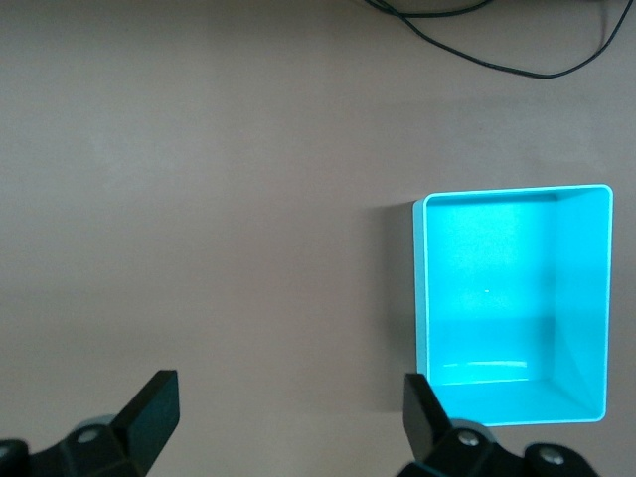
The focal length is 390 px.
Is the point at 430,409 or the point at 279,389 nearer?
the point at 430,409

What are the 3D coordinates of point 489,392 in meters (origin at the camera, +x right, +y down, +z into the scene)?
(0.264, 0.238, 0.597)

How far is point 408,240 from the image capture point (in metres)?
0.596

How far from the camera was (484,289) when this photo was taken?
1.982 feet

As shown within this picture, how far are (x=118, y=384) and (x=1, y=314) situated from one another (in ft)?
0.709

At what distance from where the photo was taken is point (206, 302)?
60.8 cm

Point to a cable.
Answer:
(488, 65)

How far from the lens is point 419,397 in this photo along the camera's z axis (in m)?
0.126

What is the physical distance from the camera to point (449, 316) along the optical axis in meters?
0.610

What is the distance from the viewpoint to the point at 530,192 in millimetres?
538

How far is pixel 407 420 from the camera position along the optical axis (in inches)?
5.56

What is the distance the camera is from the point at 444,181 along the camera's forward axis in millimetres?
585

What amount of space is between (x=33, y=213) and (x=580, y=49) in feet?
2.841

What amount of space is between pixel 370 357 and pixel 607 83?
0.549 meters

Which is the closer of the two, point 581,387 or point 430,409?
point 430,409

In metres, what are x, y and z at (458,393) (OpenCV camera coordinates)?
(0.217, 0.240, 0.601)

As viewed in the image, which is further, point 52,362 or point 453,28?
point 52,362

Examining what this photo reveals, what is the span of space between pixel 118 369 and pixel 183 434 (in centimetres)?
15.2
